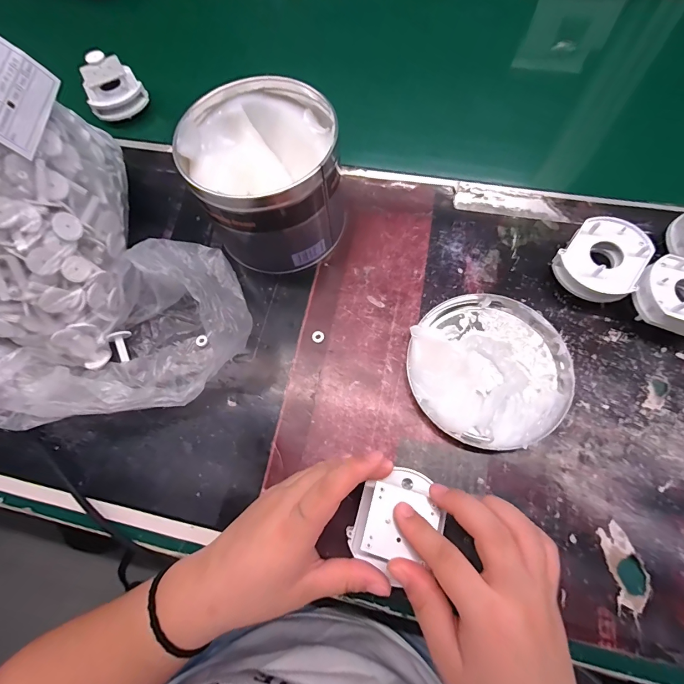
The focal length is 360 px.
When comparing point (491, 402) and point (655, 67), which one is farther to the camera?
point (655, 67)

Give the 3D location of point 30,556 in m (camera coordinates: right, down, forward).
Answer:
(-0.985, 0.680, 1.137)

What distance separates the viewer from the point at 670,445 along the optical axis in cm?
27.1

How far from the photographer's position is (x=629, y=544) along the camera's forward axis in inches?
9.91

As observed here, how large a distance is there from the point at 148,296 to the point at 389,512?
0.277 metres

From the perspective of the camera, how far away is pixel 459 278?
33.6 cm

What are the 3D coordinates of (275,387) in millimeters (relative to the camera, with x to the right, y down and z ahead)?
(-57, 39, 307)

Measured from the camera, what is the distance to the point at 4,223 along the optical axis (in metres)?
0.242

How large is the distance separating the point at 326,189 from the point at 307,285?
0.090m

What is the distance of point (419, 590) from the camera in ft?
0.677

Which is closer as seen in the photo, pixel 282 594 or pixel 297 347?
pixel 282 594

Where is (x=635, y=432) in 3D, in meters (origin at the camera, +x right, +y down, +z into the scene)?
(0.227, 0.070, 0.278)

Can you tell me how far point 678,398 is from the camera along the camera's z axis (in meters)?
0.285

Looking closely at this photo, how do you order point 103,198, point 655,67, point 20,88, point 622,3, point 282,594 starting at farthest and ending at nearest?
1. point 655,67
2. point 622,3
3. point 103,198
4. point 20,88
5. point 282,594

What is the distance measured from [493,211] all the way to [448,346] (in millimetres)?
171

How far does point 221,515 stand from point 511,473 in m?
0.224

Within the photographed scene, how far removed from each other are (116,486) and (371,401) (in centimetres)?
21.3

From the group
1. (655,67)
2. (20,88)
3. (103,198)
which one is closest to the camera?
(20,88)

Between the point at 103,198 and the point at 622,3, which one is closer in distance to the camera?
the point at 103,198

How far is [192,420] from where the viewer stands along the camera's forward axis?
303 millimetres

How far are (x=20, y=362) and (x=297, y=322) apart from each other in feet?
0.722

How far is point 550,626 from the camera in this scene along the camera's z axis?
7.54 inches

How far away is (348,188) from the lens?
37.5cm
